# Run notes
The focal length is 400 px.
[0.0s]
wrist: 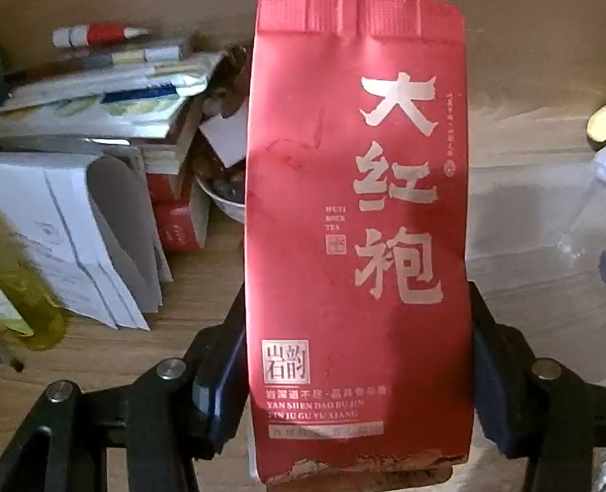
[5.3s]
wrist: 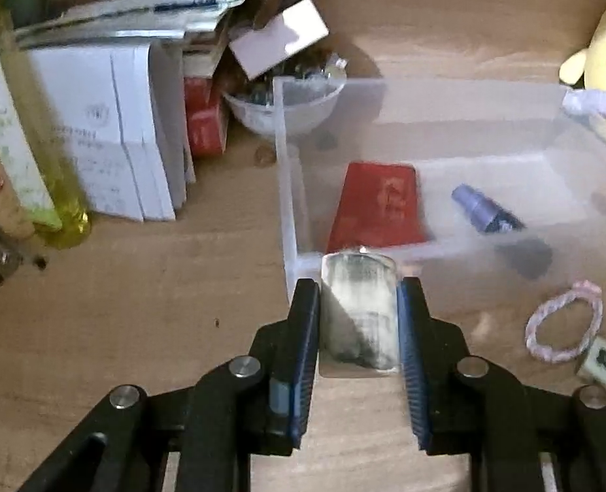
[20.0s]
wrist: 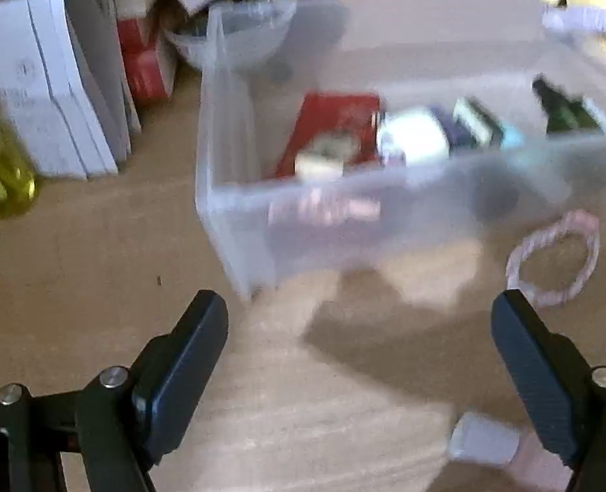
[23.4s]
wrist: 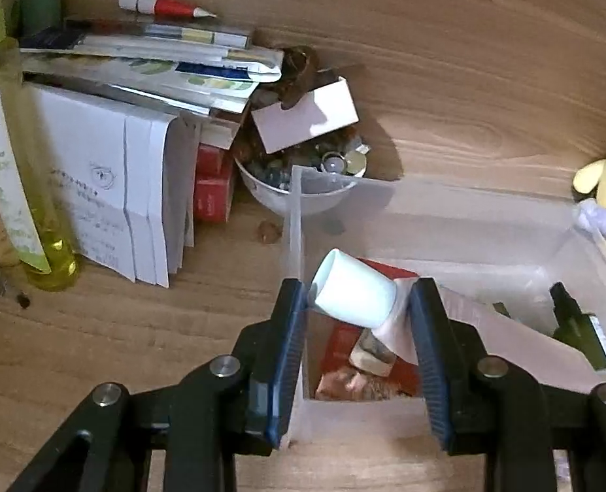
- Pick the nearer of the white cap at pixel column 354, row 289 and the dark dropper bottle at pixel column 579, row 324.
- That's the white cap.
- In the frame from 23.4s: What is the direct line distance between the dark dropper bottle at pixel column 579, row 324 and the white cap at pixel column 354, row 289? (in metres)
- They're about 0.232 m apart.
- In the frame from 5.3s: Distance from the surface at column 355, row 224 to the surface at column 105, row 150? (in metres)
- That's roughly 0.173 m.
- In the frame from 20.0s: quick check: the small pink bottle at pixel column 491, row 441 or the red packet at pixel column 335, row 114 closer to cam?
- That's the small pink bottle.
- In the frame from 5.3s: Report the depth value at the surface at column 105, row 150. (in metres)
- 0.241 m, roughly.
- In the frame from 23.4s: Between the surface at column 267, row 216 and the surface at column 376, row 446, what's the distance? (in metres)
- Approximately 0.203 m.
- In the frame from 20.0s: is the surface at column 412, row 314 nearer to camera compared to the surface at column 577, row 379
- no
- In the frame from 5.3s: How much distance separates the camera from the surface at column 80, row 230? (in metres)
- About 0.273 m.
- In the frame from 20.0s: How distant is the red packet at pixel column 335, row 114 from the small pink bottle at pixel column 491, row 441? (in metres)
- That's roughly 0.212 m.
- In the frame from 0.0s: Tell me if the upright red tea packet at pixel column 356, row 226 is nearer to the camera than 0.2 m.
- yes
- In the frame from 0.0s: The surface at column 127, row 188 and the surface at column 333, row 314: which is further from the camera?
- The surface at column 127, row 188 is the farther one.
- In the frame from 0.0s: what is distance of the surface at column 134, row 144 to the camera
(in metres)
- About 0.181 m from the camera.
